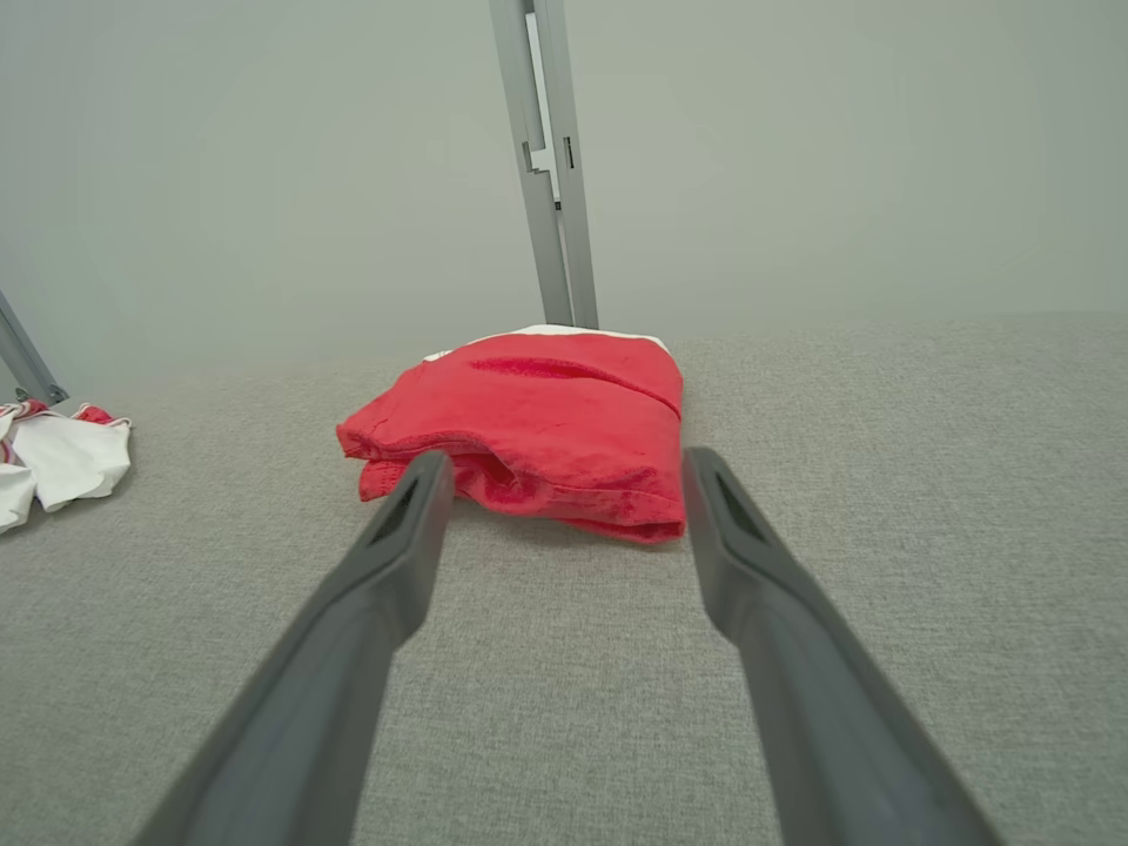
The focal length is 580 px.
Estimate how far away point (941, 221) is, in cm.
65.2
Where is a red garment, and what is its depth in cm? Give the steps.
Position in the image: (548, 409)
Edge pixels: (363, 408), (680, 444)
Span in the image = √((680 - 363)² + (444 - 408)²) = 319 px
Actual span ≈ 16.2 cm
Depth = focal length × actual span / span in the image = 580 × 16.2 / 319 = 29.5 cm
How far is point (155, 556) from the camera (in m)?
0.319
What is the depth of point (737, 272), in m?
0.727
